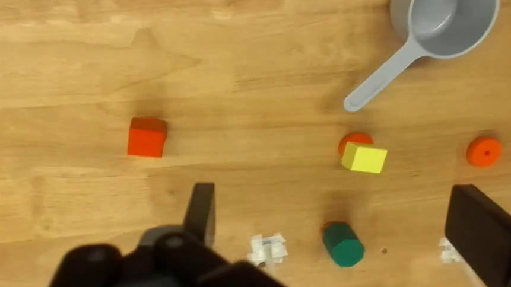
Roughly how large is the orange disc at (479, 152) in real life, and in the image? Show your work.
Physical span ≈ 4.0 cm
Opposite edges: (467, 152), (500, 152)
Apparent span = 500 − 467 = 33 px
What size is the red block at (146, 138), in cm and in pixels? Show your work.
Physical span ≈ 4.0 cm
Opposite edges: (145, 156), (149, 117)
Apparent span = √((149 − 145)² + (156 − 117)²) = 39 px
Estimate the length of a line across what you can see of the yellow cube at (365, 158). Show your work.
Physical span ≈ 4.3 cm
Opposite edges: (343, 154), (384, 162)
Apparent span = √((384 − 343)² + (162 − 154)²) = 42 px
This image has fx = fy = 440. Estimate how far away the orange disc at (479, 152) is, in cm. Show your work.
Depth = focal length × physical span ÷ apparent span = 440 × 4.0 ÷ 33 = 53.3 cm
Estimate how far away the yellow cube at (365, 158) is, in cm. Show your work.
Depth = focal length × physical span ÷ apparent span = 440 × 4.3 ÷ 42 = 45.0 cm
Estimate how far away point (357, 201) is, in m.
0.524
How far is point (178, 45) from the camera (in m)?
0.425
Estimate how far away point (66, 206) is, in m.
0.473
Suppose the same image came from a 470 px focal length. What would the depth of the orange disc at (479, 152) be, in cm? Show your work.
Depth = focal length × physical span ÷ apparent span = 470 × 4.0 ÷ 33 = 57.0 cm
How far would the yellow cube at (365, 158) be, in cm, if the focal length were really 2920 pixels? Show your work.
Depth = focal length × physical span ÷ apparent span = 2920 × 4.3 ÷ 42 = 299.0 cm
